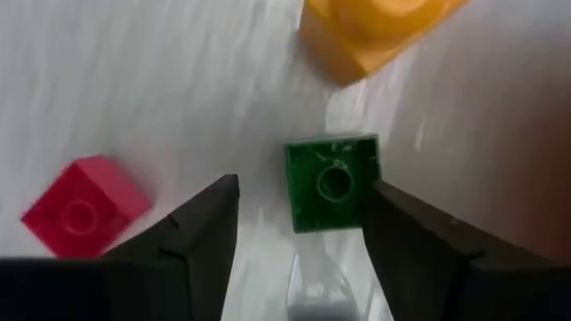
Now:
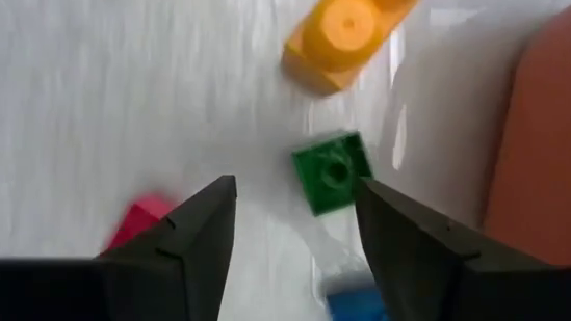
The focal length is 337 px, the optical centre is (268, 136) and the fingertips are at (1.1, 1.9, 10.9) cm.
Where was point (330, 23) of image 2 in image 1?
out of view
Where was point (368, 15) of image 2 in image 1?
out of view
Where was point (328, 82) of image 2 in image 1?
[352, 63]
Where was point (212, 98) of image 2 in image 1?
[203, 63]
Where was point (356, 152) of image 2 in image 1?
[367, 161]
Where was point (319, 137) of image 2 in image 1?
[324, 133]
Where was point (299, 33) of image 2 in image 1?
out of view
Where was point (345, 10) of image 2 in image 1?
out of view
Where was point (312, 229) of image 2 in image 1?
[290, 244]
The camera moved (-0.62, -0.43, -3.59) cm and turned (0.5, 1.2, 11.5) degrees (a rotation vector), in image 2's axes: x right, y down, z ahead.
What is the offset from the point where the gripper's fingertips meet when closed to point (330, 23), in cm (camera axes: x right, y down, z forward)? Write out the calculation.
Match in image 1: out of view, so can't triangulate
Depth by eye ≈ 11.9 cm
Right of the camera = (x - centre x) × depth / focal length = (330 - 268) × 11.9 / 337 = 2.2 cm
Down from the camera = (y - centre y) × depth / focal length = (23 - 136) × 11.9 / 337 = -4.0 cm
From the fingertips = (right, down, depth) - fingertips = (2.2, -4.0, 11.9) - (1.1, 1.9, 10.9) = (1.1, -5.9, 1.0) cm
Would the fingertips close on that exact spot? no
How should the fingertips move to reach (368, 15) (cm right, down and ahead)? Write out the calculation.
Match in image 1: out of view, so can't triangulate
Depth by eye ≈ 11.9 cm
Right of the camera = (x - centre x) × depth / focal length = (368 - 268) × 11.9 / 337 = 3.5 cm
Down from the camera = (y - centre y) × depth / focal length = (15 - 136) × 11.9 / 337 = -4.3 cm
From the fingertips = (right, down, depth) - fingertips = (3.5, -4.3, 11.9) - (1.1, 1.9, 10.9) = (2.4, -6.2, 1.0) cm
Would the fingertips close on that exact spot? no
